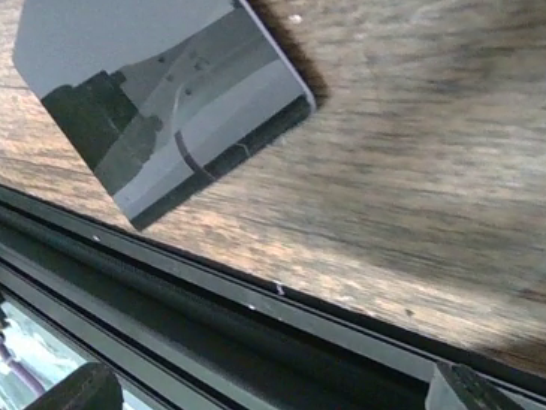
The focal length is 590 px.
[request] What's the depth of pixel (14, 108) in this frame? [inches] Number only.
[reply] 6.4
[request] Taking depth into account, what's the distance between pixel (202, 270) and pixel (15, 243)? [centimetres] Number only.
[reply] 14.7
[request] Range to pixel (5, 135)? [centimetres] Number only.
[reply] 18.3
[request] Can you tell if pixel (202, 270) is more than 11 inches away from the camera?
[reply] no
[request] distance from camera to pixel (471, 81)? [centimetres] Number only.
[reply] 6.2
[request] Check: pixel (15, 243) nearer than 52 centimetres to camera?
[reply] yes
